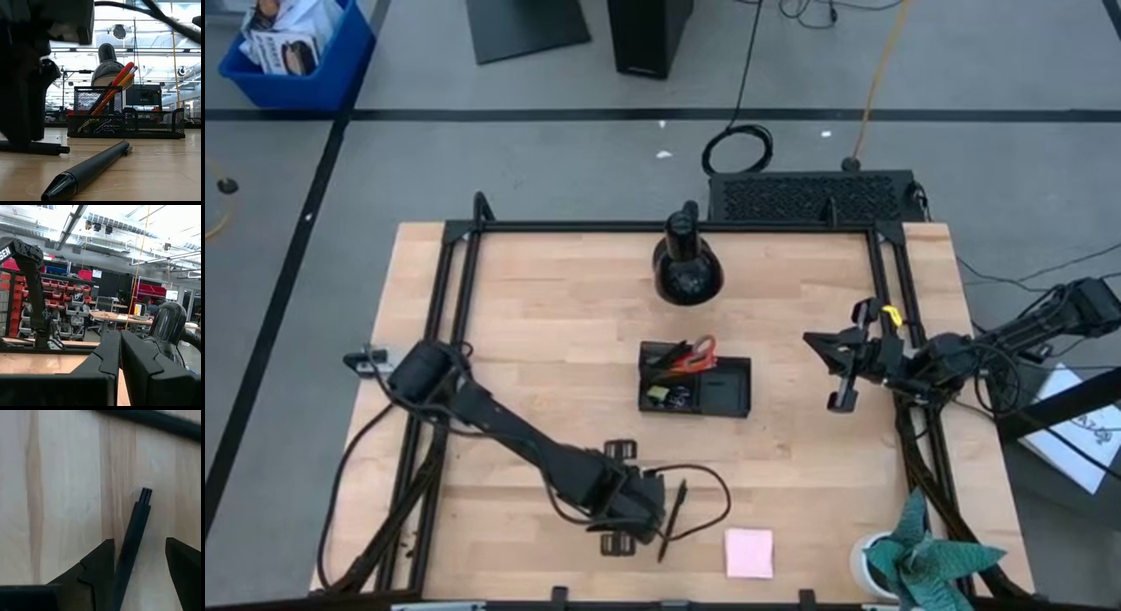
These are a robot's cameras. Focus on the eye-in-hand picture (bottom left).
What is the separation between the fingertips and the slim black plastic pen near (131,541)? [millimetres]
4 millimetres.
